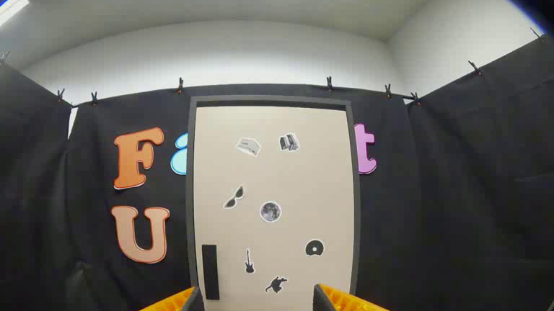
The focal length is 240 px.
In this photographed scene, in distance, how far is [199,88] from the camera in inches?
42.11

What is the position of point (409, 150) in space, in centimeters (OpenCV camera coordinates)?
(72.6, -6.2, 116.0)

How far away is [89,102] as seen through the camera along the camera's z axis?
3.142 ft

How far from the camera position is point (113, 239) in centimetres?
77.2

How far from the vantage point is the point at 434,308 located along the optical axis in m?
0.74

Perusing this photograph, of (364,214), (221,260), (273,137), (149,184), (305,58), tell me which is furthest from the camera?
(305,58)

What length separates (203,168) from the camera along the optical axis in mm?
444

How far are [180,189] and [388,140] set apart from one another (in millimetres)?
1054

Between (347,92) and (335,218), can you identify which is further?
(347,92)

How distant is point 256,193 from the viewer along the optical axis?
445 mm

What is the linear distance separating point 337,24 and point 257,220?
2.09 meters

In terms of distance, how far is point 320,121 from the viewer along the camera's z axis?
50.6 centimetres

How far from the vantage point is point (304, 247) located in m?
0.43

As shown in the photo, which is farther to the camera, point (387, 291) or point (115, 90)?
point (115, 90)

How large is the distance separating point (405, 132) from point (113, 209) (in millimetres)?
1515

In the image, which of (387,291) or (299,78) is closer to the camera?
(387,291)

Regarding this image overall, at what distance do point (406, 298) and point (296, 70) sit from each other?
169.2cm

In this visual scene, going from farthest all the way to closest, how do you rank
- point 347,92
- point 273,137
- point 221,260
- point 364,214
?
point 347,92, point 364,214, point 273,137, point 221,260

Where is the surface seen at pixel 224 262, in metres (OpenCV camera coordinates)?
(-0.099, 0.232, 0.399)

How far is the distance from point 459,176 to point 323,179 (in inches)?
35.27

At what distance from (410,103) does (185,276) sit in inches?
61.83

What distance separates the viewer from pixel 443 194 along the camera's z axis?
3.144 feet

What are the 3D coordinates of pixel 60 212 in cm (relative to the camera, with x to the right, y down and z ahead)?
(-96.4, 24.0, 68.8)
